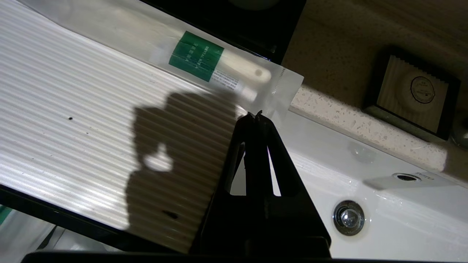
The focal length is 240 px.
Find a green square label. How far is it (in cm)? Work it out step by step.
Position in the image: (197, 53)
Edge pixels: (175, 46), (216, 65)
Apparent span = √((216 − 175)² + (65 − 46)²) = 45 px
True span ≈ 3.0 cm
Distance from the camera = focal length × true span / apparent span = 240 × 3.0 / 45 = 16.0 cm
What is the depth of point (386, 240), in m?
0.396
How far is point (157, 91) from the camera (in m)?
0.168
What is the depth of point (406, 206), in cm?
38.6
